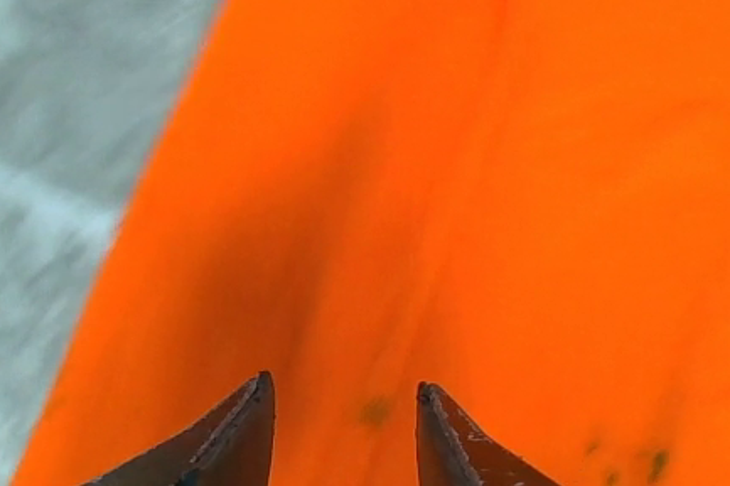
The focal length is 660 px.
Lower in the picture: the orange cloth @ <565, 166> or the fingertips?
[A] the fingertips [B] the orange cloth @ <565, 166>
[A] the fingertips

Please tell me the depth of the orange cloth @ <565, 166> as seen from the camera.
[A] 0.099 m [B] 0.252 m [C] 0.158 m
[B] 0.252 m

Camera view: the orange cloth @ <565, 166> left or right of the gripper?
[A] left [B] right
[B] right

